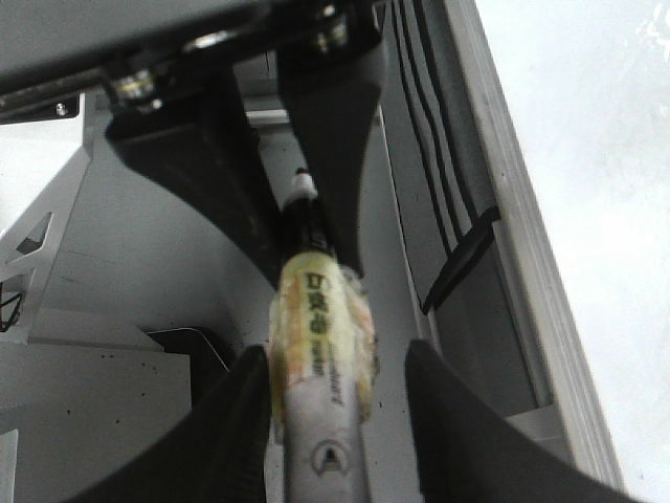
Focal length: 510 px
Operator: How far does the surface at (14, 354) lie from the point of view of this shot, in centimetres? A rough figure will do. Write numbers in words.
Robot: fifty centimetres
Operator: Checking: how far is the surface at (364, 403) from the surface at (529, 197), in centimetres? A rough figure will do. Write numbers in words.
Robot: twenty-one centimetres
Operator: What's the depth to the surface at (529, 197), in centimetres? A rough figure will do. Write numbers in words.
Robot: twenty-eight centimetres
Operator: Give me the depth of the surface at (254, 38). In centimetres, please. A rough figure will do. Write numbers in words.
Robot: nine centimetres
Operator: How much is the distance from the surface at (20, 420) to the surface at (14, 354), in centimetres? A rough figure will do. Write numbers in words.
Robot: six centimetres
Operator: I need to know if the surface at (20, 420) is closer than 100 centimetres to the camera.
Robot: yes
Operator: How far is the surface at (363, 414) located from the surface at (254, 38), in centimetres? A rough figure will do. Write numbers in words.
Robot: seven centimetres
